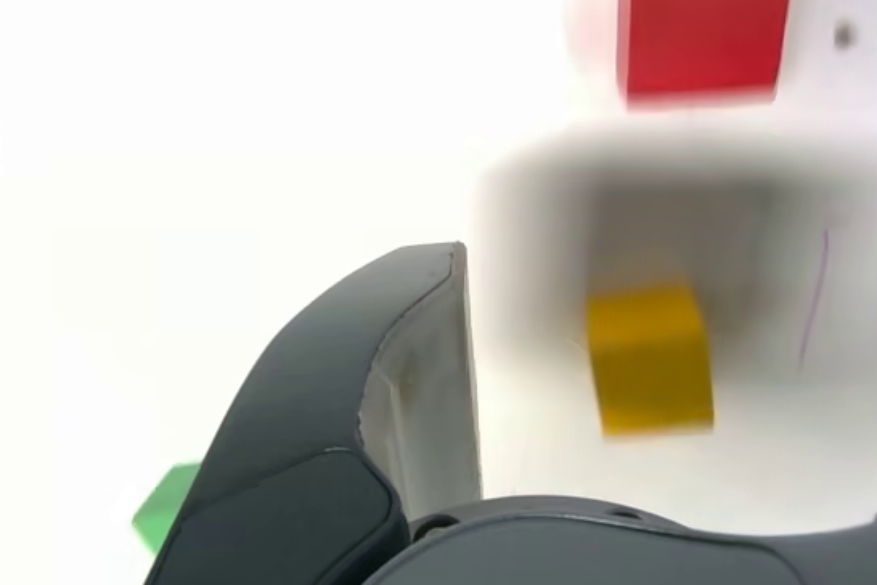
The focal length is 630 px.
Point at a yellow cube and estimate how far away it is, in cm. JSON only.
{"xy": [648, 357], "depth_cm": 21.9}
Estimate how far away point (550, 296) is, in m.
0.26
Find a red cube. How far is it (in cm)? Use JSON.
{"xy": [704, 18], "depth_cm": 16.6}
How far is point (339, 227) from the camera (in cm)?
25.4
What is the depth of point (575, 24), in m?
0.21
